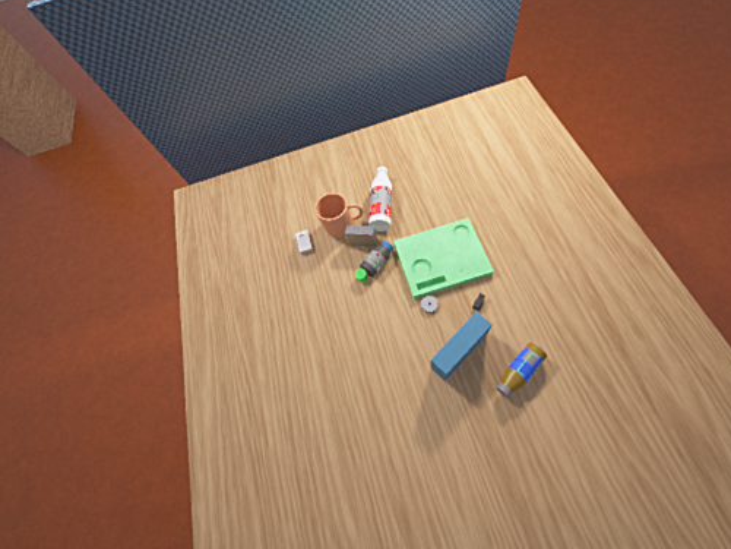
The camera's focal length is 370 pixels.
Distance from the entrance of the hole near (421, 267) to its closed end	0.3 inches
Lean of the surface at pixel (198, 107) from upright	0°
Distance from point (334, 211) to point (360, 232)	5.2 inches
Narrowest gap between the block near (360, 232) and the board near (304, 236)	3.9 inches
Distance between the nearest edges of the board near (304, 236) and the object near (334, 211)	1.8 inches
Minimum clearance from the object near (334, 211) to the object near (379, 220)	0.7 inches
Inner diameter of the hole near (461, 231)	1.6 inches
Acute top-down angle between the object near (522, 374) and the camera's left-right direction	45°
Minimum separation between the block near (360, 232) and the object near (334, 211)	0.5 inches
